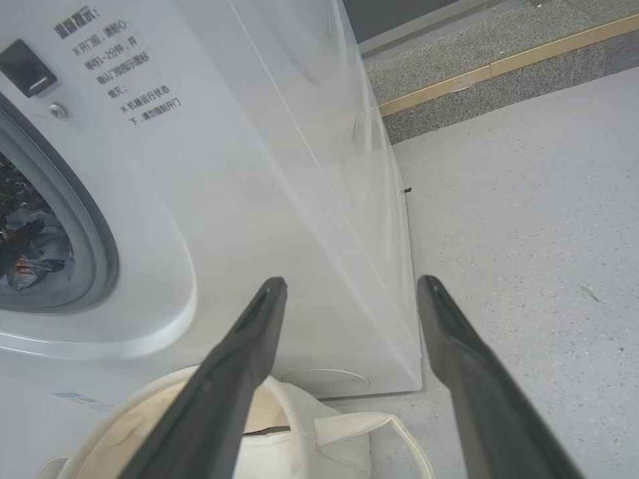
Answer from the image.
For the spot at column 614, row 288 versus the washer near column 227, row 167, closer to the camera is the washer near column 227, row 167.
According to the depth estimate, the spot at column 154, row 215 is 24.8 cm from the camera.
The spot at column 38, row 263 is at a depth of 40.0 cm.
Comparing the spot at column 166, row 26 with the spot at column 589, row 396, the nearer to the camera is the spot at column 166, row 26.
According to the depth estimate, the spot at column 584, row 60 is 68.3 cm from the camera.
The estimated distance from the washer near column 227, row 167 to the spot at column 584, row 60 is 90.4 cm.
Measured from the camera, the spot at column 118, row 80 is 15.7 cm away.
